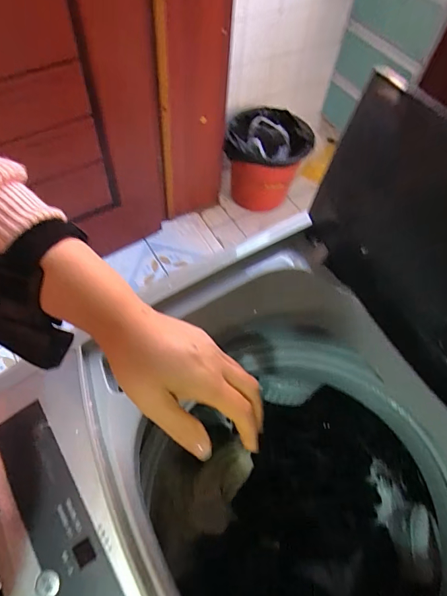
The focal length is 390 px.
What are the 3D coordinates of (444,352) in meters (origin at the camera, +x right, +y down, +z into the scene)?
(0.209, 0.053, 0.370)

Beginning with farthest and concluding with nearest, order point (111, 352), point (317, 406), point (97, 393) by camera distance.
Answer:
1. point (317, 406)
2. point (97, 393)
3. point (111, 352)

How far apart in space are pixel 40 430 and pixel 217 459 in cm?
42.8

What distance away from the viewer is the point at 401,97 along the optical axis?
307mm

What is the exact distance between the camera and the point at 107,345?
26.1 cm

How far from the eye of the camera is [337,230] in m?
0.439

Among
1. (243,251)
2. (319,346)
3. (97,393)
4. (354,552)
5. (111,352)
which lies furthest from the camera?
(354,552)

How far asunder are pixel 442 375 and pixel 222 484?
42.9 cm

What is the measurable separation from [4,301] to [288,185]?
1514 mm

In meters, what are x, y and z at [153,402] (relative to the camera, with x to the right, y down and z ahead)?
(-0.049, 0.074, 0.264)

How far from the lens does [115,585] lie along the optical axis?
0.266 meters

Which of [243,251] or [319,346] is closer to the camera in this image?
[243,251]

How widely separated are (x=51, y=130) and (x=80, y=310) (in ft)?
3.304

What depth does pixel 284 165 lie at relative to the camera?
4.938 ft

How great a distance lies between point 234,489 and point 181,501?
0.094 meters

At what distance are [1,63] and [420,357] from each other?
4.051ft

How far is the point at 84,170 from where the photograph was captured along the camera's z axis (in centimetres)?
120.2

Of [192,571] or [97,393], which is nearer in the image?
[97,393]

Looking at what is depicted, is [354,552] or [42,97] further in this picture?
[42,97]

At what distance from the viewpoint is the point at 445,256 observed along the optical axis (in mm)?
336

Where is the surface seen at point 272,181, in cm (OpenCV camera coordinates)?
(19.5, -46.2, 161.5)

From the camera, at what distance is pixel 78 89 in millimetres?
990

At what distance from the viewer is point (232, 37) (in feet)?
5.304
